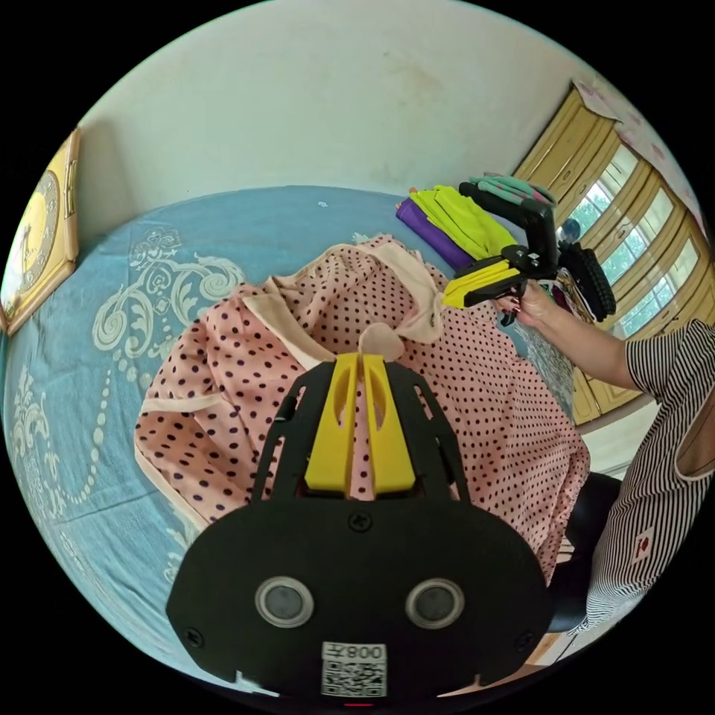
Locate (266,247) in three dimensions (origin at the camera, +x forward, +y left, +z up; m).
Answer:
(0.291, 0.153, 0.190)

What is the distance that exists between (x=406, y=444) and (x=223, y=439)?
16.9cm

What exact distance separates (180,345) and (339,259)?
25.0 cm

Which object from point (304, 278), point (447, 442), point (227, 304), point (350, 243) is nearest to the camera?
point (447, 442)

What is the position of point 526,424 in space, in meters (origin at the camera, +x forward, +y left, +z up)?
(0.299, -0.304, -0.110)

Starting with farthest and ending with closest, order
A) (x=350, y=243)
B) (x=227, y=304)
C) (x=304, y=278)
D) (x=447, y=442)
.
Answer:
1. (x=350, y=243)
2. (x=304, y=278)
3. (x=227, y=304)
4. (x=447, y=442)

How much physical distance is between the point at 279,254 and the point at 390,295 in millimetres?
190

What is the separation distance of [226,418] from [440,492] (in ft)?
0.61

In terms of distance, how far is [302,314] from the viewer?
0.24 m

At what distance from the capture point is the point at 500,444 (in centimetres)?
25.6

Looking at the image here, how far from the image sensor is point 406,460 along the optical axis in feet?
0.22

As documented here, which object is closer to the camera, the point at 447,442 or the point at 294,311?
the point at 447,442

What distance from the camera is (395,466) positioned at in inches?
2.60

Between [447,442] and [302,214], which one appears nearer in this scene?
[447,442]

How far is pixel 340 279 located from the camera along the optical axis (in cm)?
28.0

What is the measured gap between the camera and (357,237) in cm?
38.7

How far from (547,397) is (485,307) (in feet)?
0.79

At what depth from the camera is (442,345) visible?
0.31 metres

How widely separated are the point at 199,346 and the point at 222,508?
0.501ft

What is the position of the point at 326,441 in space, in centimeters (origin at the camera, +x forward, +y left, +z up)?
(7.4, 1.2, -2.9)

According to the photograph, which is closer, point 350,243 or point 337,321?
point 337,321

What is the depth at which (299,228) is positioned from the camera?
0.34m

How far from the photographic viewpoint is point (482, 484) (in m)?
0.22
